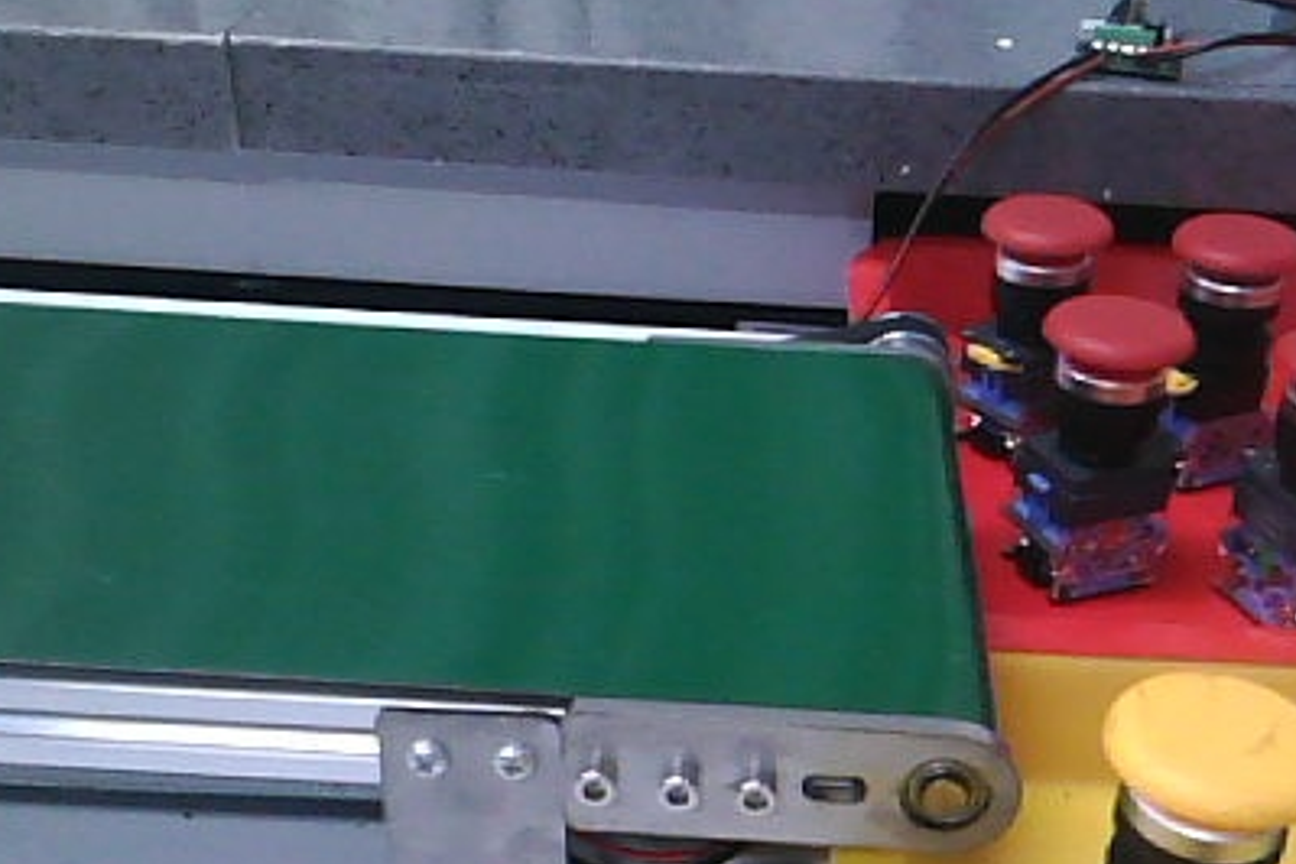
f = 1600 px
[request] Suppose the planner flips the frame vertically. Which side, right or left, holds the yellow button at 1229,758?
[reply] Right.
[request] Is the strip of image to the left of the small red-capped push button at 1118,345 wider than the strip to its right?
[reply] Yes.
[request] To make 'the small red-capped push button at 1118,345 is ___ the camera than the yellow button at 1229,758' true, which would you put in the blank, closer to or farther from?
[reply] Farther from.
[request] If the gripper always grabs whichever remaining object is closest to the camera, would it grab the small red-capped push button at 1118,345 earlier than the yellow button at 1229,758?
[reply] No.
